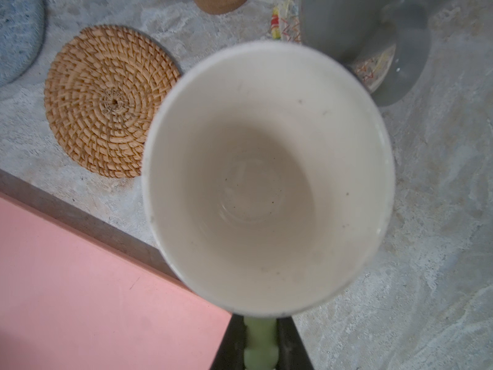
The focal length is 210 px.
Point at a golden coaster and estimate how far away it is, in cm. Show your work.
Location: (113, 75)
Endpoints: (78, 162), (131, 30)
Size in pixels = √((131 − 78)² + (162 − 30)²) = 142 px
Real size ≈ 10.4 cm
Distance = focal length × real size ÷ size in pixels = 210 × 10.4 ÷ 142 = 15.4 cm
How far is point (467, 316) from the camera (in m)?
0.203
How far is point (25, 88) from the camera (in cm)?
16.2
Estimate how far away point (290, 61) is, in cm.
6.3
